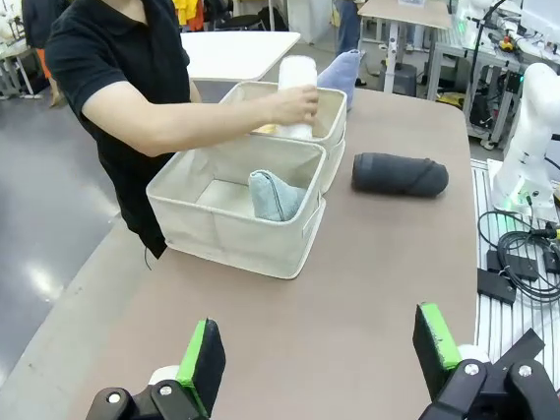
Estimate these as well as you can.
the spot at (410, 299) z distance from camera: 62 centimetres
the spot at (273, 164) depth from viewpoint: 71 centimetres
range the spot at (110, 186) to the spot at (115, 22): 177 centimetres
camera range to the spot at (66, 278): 156 centimetres
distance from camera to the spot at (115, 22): 53 centimetres
